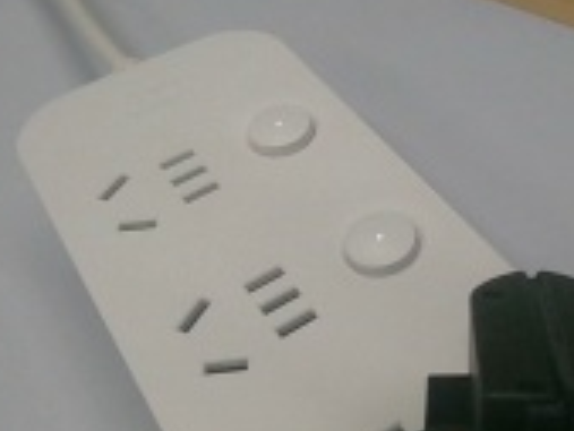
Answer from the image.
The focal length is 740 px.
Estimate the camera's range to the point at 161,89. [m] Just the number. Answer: 0.189
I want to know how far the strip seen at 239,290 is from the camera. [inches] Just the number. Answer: 5.6
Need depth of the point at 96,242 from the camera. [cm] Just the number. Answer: 15.7
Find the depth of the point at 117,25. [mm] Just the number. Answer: 275
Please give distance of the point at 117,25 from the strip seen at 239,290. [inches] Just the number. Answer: 6.3
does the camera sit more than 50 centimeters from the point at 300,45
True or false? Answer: false
